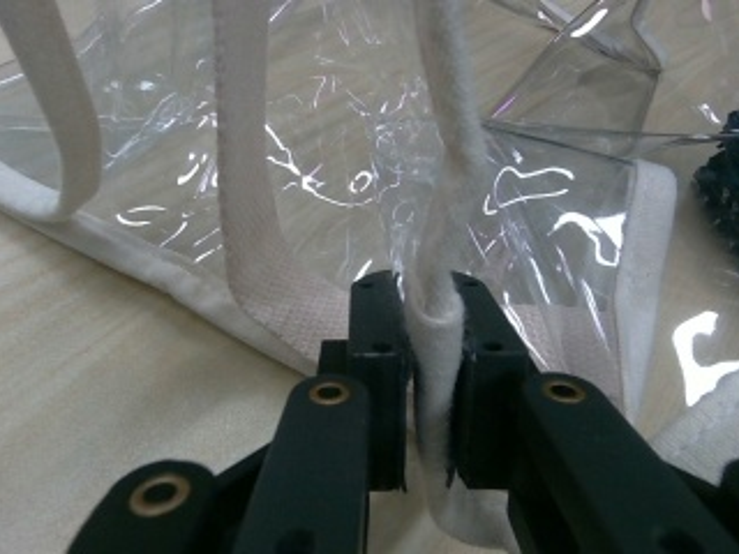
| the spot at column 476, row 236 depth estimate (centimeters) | 16.6 |
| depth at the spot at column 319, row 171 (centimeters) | 16.8 |
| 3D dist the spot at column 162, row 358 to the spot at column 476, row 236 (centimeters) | 10.2 |
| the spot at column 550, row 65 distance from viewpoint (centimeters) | 24.9 |
